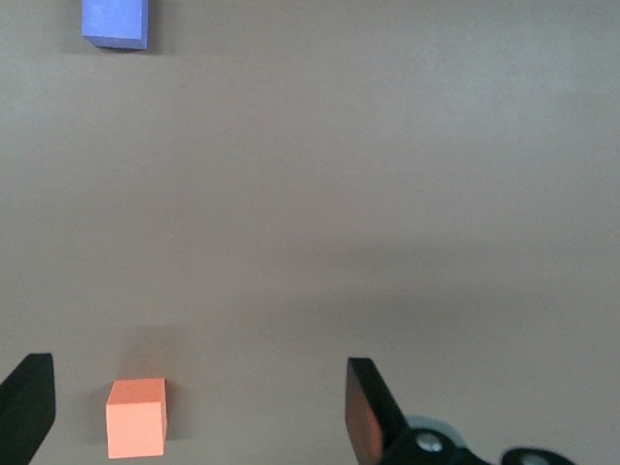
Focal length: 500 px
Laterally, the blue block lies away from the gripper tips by 108 millimeters to the left.
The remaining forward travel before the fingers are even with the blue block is 359 millimeters.
